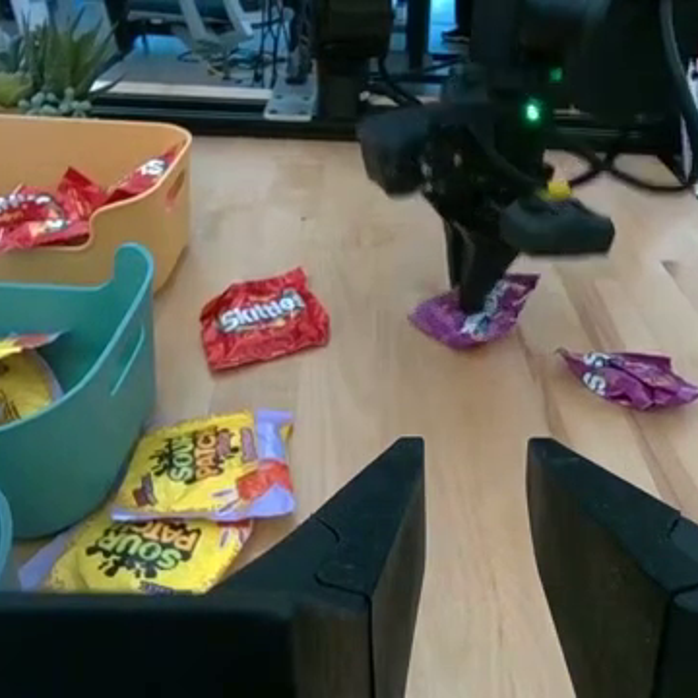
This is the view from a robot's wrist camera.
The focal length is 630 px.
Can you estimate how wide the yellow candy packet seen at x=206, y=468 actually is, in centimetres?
7.2 cm
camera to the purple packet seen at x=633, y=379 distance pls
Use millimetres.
370 mm
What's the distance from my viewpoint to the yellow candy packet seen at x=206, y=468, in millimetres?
295 mm
